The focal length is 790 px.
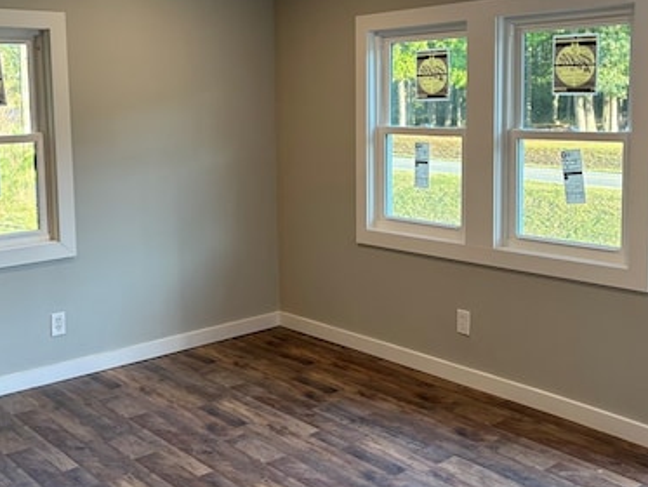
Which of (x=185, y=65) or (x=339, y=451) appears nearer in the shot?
(x=339, y=451)

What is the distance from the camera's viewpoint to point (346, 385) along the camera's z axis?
4267 millimetres

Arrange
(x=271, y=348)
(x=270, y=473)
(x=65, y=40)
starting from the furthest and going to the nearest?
1. (x=271, y=348)
2. (x=65, y=40)
3. (x=270, y=473)

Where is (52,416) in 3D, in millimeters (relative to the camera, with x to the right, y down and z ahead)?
(-1309, 832, 3797)

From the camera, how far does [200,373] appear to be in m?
4.40

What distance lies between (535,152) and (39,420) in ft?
8.89

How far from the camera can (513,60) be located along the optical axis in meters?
3.89

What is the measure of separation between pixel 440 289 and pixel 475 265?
0.90 ft

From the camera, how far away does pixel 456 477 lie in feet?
10.8

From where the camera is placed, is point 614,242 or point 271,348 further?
point 271,348

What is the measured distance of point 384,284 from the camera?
4603 millimetres

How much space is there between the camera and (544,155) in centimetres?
386

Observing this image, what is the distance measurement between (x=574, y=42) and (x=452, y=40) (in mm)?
681

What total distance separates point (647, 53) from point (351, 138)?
68.6 inches

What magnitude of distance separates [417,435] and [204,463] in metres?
0.97

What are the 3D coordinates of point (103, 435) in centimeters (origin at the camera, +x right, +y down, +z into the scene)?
(-101, 87, 361)

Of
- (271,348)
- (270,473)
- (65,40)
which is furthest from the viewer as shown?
(271,348)

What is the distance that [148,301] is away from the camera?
457cm

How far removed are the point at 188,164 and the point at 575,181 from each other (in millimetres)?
2161

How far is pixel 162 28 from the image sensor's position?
4359mm

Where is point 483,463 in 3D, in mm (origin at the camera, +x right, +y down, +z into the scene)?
(654, 902, 3424)

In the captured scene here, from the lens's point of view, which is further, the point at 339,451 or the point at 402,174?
the point at 402,174

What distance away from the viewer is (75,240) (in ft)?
13.7
